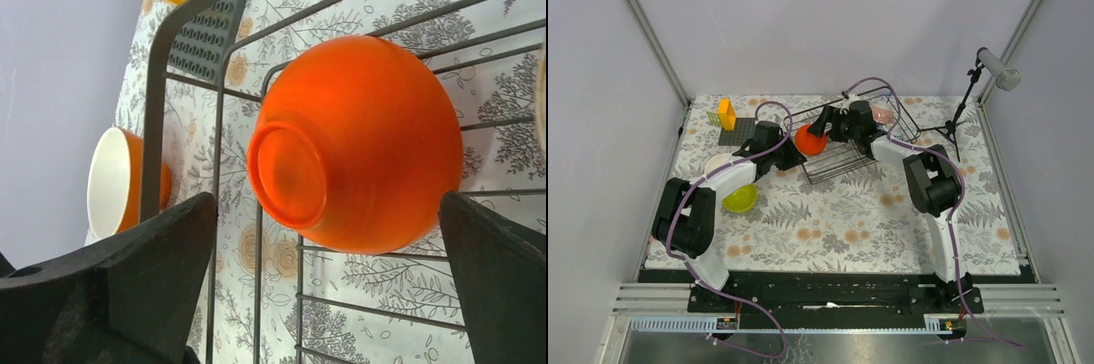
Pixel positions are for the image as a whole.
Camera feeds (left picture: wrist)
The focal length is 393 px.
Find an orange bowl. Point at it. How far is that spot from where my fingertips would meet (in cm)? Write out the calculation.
Where the fingertips would meet: at (327, 199), depth ~ 14.9 cm
Orange bowl: at (359, 148), depth ~ 14.9 cm
Forward = object depth - fingertip depth = 14.9 - 14.9 = 0.0 cm
Right of the fingertips ~ 1.2 cm
Down from the fingertips ~ -1.9 cm
Distance = sqrt(forward**2 + right**2 + down**2) = sqrt(0.0**2 + 1.2**2 + (-1.9)**2) = 2.2 cm
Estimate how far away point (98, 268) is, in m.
0.077
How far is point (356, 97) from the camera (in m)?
0.151
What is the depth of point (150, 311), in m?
0.095
